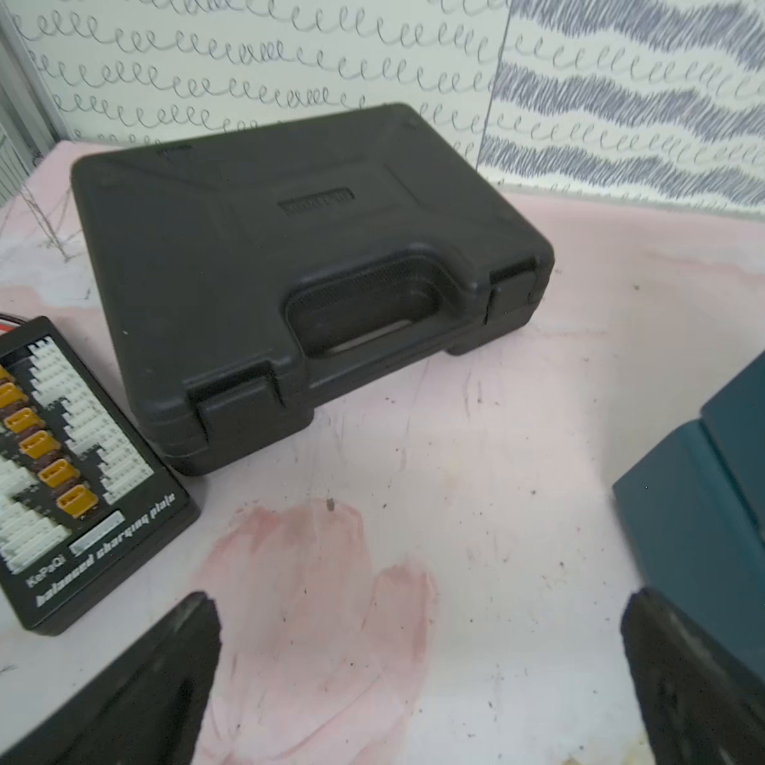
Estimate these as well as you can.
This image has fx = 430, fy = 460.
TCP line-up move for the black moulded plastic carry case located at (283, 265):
left 0.070 m; up 0.035 m
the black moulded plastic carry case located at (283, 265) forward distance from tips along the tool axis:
0.155 m
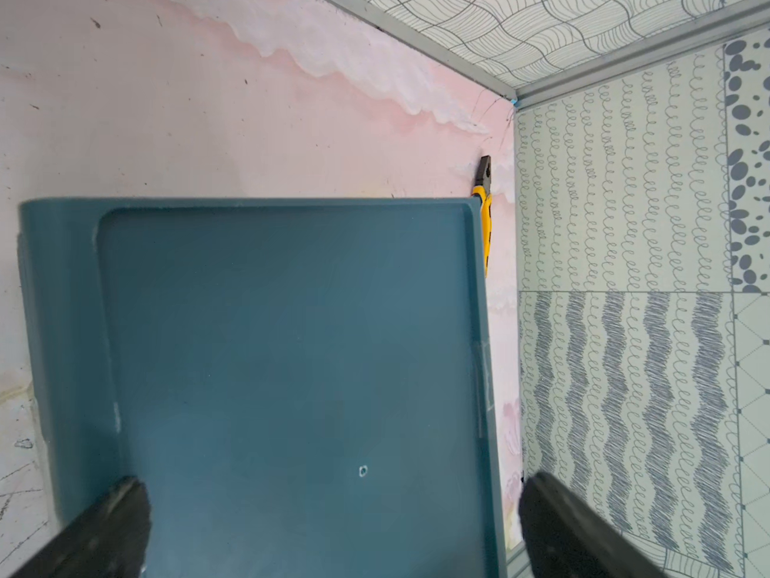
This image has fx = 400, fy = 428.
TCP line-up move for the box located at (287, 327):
left 0.016 m; up 0.014 m
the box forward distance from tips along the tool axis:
0.047 m
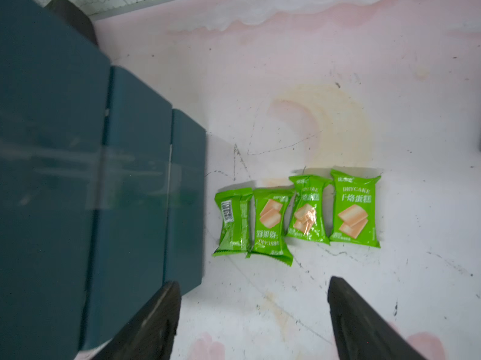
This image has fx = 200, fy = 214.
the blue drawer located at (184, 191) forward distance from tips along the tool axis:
0.147 m
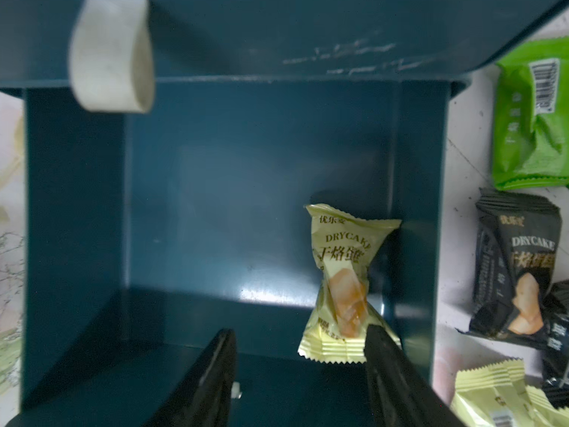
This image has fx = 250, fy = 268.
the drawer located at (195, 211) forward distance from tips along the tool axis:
0.086 m
